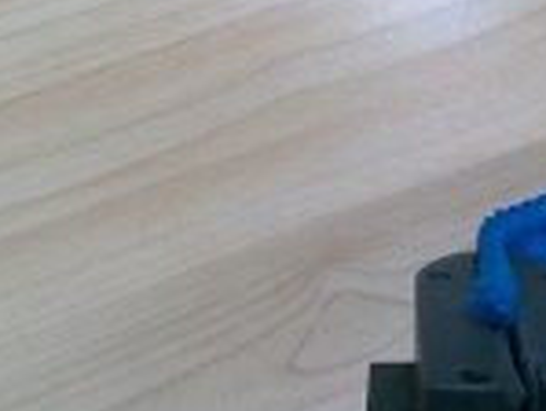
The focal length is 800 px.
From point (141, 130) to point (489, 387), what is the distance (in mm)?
128

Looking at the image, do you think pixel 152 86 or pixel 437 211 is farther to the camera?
pixel 152 86

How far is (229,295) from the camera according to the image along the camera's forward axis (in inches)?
6.50

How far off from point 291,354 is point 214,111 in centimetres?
6.4

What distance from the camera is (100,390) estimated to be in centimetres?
15.5

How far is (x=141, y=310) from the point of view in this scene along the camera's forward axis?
0.164m

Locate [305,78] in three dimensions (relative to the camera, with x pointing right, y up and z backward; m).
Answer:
(0.009, 0.030, -0.197)

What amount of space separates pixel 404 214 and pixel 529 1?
7.9cm

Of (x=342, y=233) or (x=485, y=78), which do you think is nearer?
(x=342, y=233)

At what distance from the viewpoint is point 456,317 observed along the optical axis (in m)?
0.094

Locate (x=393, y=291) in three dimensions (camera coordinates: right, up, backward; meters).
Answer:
(0.026, -0.018, -0.164)

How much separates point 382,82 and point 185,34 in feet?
0.164

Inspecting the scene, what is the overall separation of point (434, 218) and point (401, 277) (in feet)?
0.056

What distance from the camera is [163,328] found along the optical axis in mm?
162

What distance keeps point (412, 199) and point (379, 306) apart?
0.028 m

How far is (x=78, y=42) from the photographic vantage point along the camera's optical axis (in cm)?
20.5

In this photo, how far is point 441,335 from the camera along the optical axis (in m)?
0.089

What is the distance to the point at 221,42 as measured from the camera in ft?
0.671

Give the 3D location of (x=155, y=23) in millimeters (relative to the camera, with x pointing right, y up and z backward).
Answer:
(-28, 44, -208)

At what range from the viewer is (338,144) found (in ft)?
0.610
